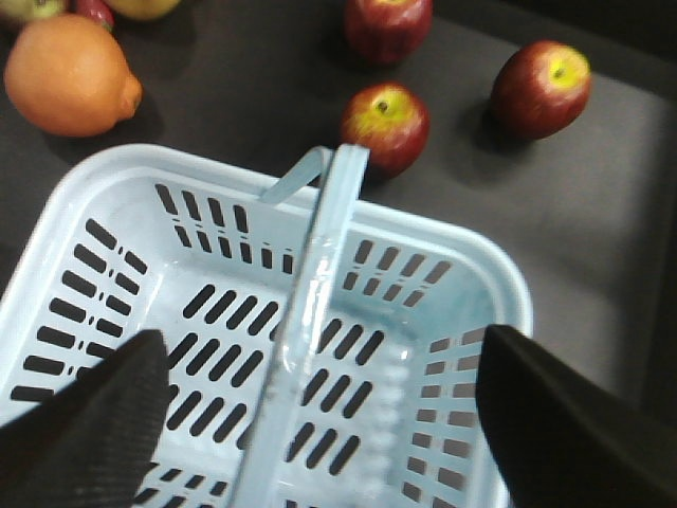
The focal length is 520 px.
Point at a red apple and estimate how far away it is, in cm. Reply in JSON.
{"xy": [542, 85], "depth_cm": 42.5}
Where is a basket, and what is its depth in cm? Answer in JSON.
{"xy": [153, 237], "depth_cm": 36.9}
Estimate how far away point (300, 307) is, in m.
0.151
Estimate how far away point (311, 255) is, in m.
0.158
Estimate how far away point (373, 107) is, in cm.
40.8
